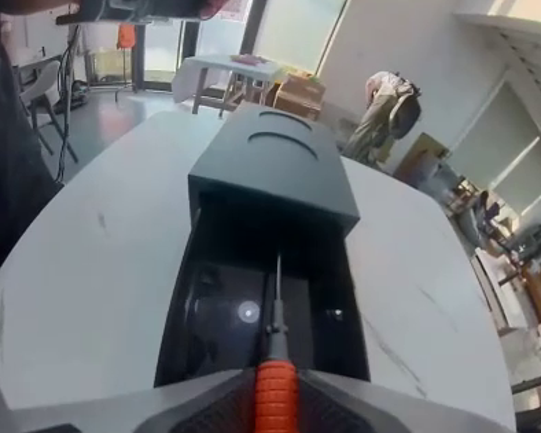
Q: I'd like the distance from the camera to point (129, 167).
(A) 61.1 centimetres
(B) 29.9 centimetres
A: B
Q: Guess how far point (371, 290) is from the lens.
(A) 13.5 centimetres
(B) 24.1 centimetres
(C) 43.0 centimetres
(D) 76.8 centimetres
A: B
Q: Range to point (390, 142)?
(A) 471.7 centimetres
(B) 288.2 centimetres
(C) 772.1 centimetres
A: B
